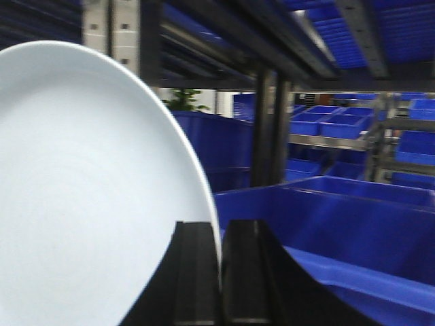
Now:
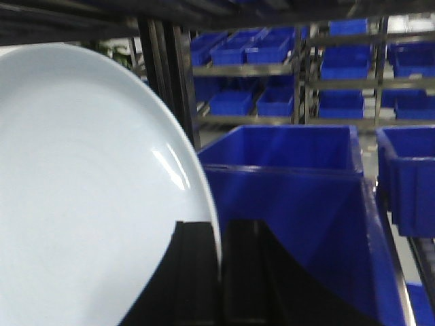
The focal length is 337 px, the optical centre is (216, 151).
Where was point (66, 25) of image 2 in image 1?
[195, 75]
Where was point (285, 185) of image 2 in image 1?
[375, 209]
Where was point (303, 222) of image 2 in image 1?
[388, 244]
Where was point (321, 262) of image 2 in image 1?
hidden
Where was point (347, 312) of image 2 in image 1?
on the gripper
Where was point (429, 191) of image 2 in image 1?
out of view
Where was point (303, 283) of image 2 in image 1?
on the gripper
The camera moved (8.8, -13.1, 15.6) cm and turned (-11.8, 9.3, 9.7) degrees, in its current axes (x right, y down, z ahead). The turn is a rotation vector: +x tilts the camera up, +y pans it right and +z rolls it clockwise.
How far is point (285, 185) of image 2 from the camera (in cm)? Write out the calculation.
Same point in image 1: (375, 209)
Lens distortion: small
Without the rotation = (375, 209) rotated by (11.8, -9.3, -9.7) degrees = (313, 117)
Disparity in y = 117 − 185 = -68 px
Pixels from centre = 117 − 151 = -34 px
Depth = (focal length × move down − pixels from centre × move ahead) / disparity = (337 × (-13.1) − (-34) × 15.6) / (-68) = (-4414.7 − (-530.4)) / (-68) = -3884.3 / (-68) = 57.1 cm
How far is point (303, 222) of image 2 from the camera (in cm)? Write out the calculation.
Same point in image 1: (388, 244)
Lens distortion: small
Without the rotation = (388, 244) rotated by (11.8, -9.3, -9.7) degrees = (327, 146)
Disparity in y = 146 − 222 = -76 px
Pixels from centre = 146 − 151 = -5 px
Depth = (focal length × move down − pixels from centre × move ahead) / disparity = (337 × (-13.1) − (-5) × 15.6) / (-76) = (-4414.7 − (-78)) / (-76) = -4336.7 / (-76) = 57.1 cm
